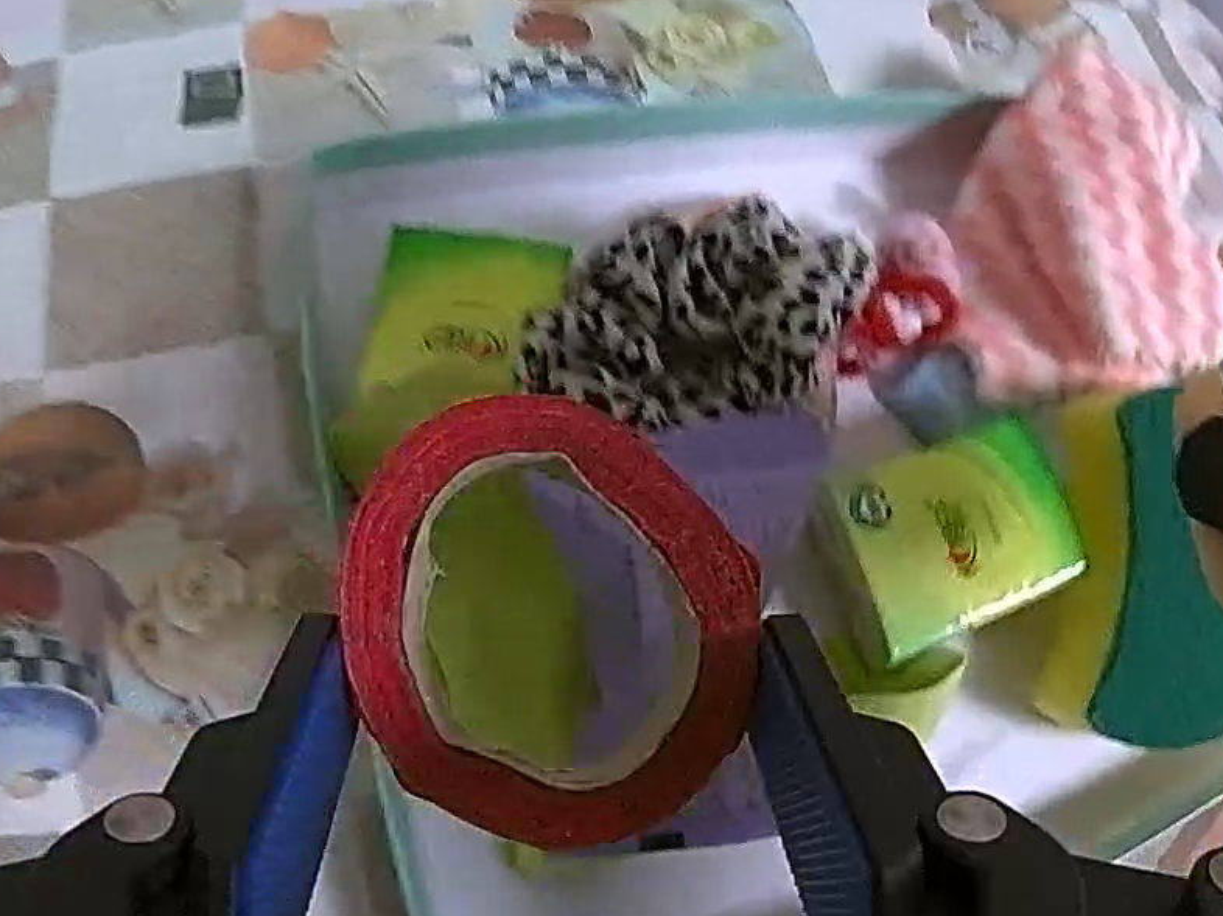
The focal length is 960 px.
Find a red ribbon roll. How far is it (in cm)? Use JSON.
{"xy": [439, 458], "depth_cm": 11.6}
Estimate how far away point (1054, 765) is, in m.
0.222
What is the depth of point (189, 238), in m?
0.261
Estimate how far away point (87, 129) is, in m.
0.273
